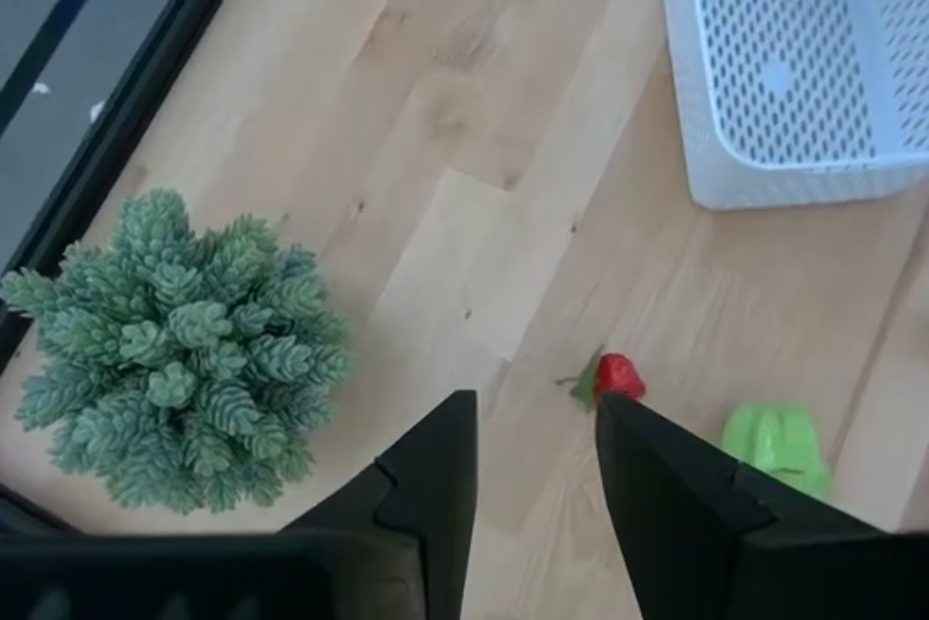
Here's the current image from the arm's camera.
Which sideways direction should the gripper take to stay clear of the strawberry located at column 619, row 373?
Left

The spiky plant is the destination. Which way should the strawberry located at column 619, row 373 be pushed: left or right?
Left

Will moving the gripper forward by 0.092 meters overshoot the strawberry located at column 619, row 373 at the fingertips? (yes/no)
No

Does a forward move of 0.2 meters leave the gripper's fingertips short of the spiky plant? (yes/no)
No

